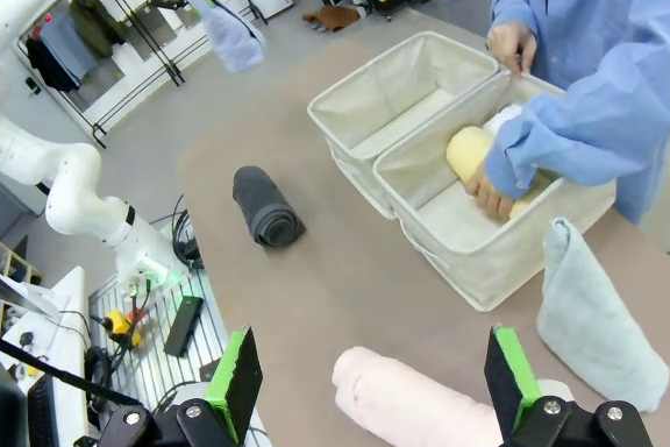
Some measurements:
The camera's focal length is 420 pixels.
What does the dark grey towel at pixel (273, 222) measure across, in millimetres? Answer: About 77 millimetres across.
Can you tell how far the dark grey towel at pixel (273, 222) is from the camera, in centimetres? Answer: Somewhere near 69.0 centimetres.
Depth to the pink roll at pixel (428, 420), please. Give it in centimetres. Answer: Approximately 41.7 centimetres.
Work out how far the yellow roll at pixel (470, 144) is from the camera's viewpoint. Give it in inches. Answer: Its depth is about 23.2 inches.
